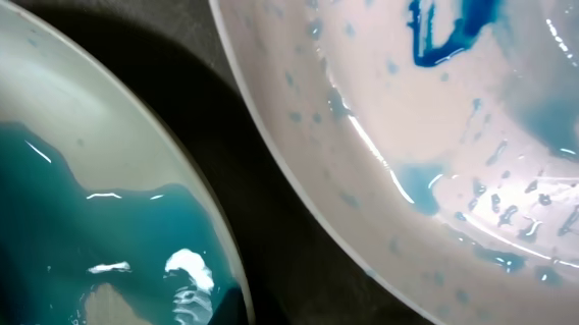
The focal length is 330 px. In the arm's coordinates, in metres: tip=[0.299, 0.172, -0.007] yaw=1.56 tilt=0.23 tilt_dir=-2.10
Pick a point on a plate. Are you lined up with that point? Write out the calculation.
Plate: at (410, 95)
Where the gripper would land: (249, 303)
Offset right in the picture ~ 0.033 m
Offset up in the picture ~ 0.059 m
Picture right, in the arm's axes = (cos(yaw), sin(yaw)) = (cos(1.56), sin(1.56)) = (0.011, 1.000)
Picture up, in the arm's axes = (-sin(yaw), cos(yaw)) = (-1.000, 0.011)
Move = offset right * picture right + offset up * picture up = 0.033 * (0.011, 1.000) + 0.059 * (-1.000, 0.011) = (-0.059, 0.034) m
Target = tip + move = (0.299, 0.172) + (-0.059, 0.034) = (0.240, 0.206) m
Length of the move = sqrt((-0.059)**2 + 0.034**2) = 0.068 m
Lined up (within 0.02 m)? 0.068 >= 0.02, so no
